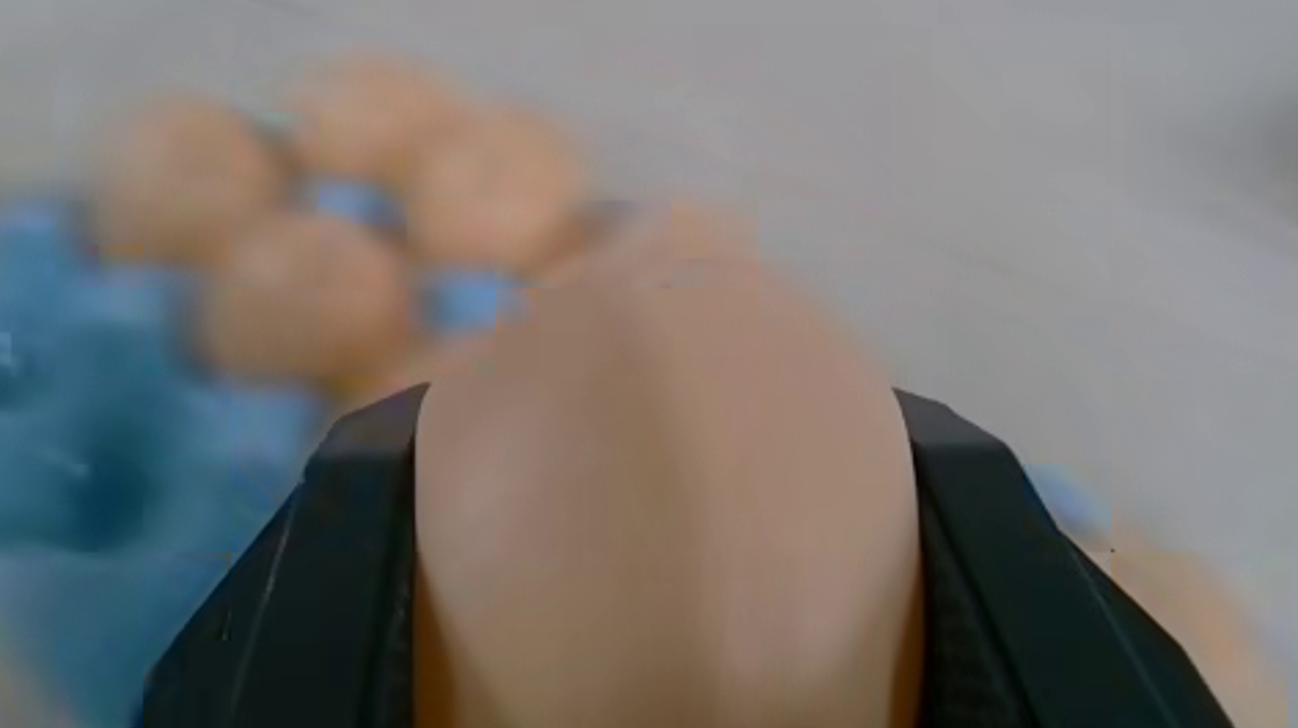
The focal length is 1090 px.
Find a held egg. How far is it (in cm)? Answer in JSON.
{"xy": [666, 581], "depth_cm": 6.4}
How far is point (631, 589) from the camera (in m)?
0.064
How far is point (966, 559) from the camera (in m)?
0.066
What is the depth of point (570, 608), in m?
0.065
